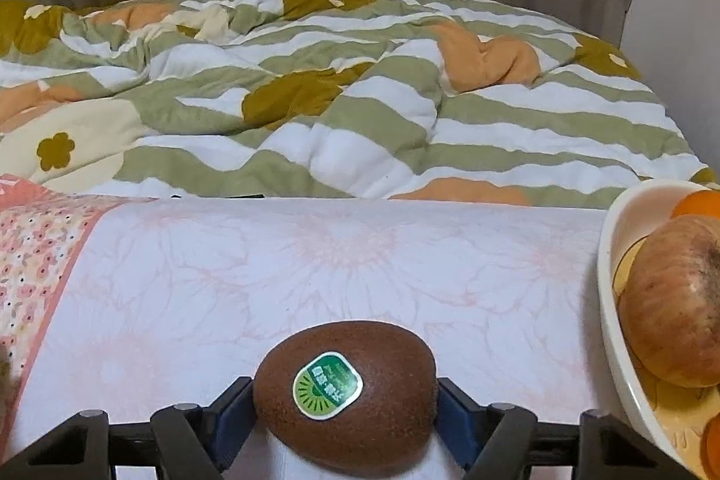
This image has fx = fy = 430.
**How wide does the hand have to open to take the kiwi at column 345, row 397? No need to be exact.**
5cm

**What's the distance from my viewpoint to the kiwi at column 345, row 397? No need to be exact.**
12cm

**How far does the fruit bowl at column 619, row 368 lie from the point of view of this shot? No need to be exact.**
13cm

